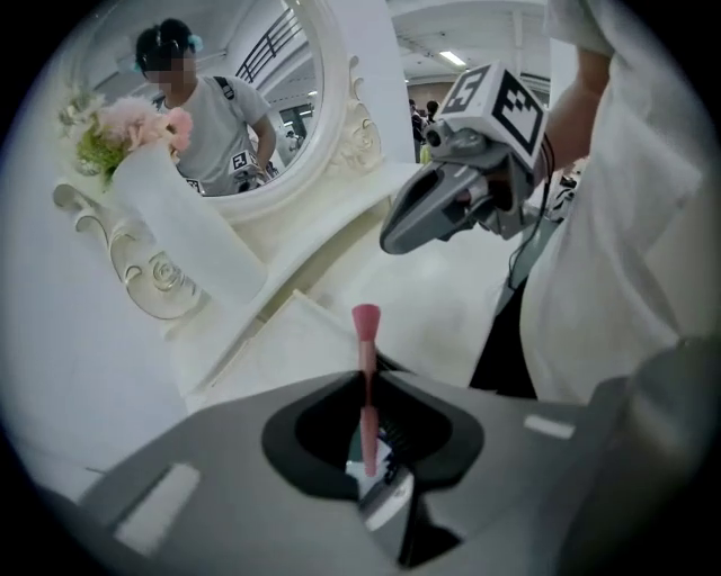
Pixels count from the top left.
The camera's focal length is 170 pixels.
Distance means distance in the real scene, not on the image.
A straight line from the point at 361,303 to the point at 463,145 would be 25.3 centimetres long.
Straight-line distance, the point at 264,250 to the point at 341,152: 29.6 centimetres.
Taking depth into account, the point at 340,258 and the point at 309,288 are 9.8 centimetres apart.
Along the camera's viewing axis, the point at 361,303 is 29.2 centimetres out.
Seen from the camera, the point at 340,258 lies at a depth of 37.3 centimetres.
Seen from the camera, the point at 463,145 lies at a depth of 10.5 centimetres.
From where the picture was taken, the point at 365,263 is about 34.7 centimetres away.
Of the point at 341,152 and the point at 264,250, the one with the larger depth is the point at 341,152.
